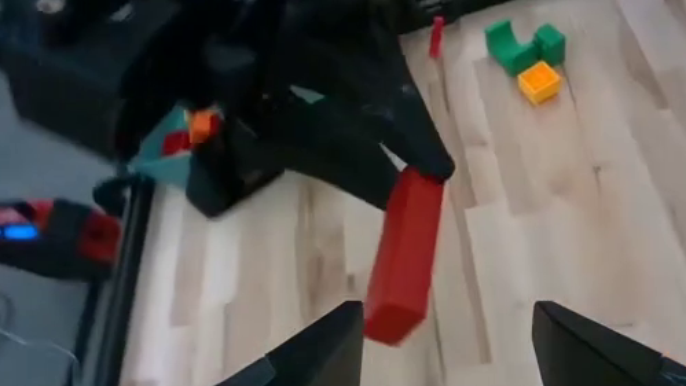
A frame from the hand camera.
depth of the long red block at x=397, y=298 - 0.129 metres
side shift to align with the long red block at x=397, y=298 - left 0.014 metres
